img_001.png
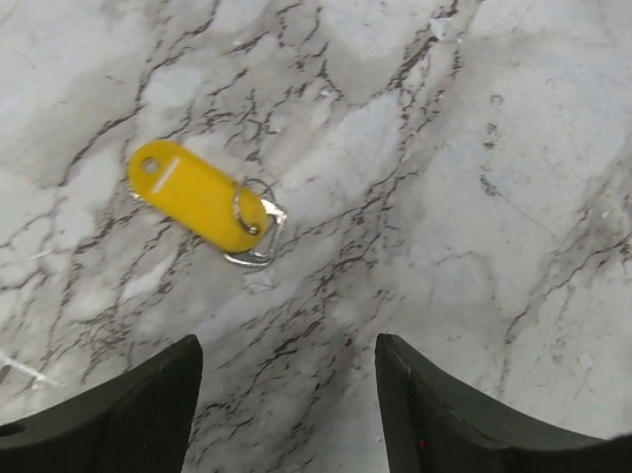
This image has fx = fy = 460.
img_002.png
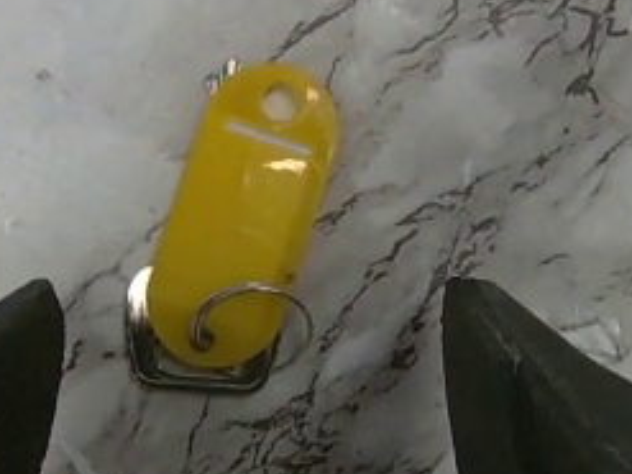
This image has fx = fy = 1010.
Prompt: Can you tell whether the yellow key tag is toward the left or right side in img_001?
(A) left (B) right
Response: (A) left

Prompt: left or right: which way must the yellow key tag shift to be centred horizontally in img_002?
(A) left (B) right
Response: (B) right

